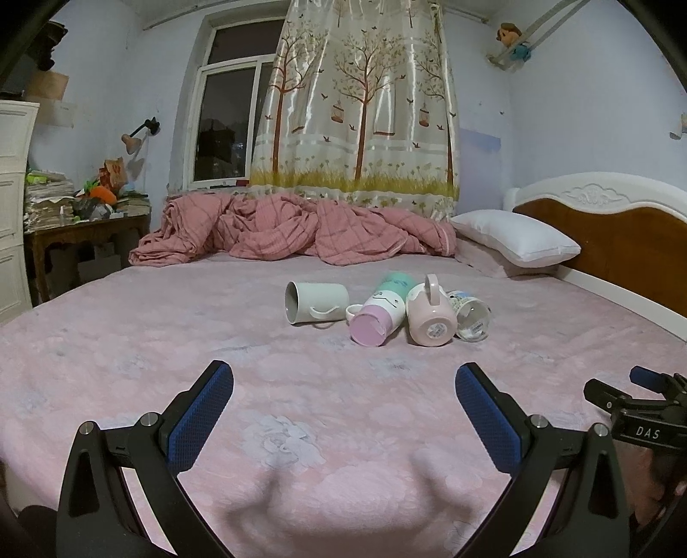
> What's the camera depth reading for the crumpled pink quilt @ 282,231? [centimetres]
Roughly 110.3cm
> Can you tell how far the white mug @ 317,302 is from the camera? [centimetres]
Roughly 48.7cm
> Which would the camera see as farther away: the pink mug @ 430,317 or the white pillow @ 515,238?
The white pillow
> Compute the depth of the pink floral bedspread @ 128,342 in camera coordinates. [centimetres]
Roughly 34.4cm
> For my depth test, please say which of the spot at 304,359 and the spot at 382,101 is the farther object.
The spot at 382,101
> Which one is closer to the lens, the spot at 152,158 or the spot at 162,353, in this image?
The spot at 162,353
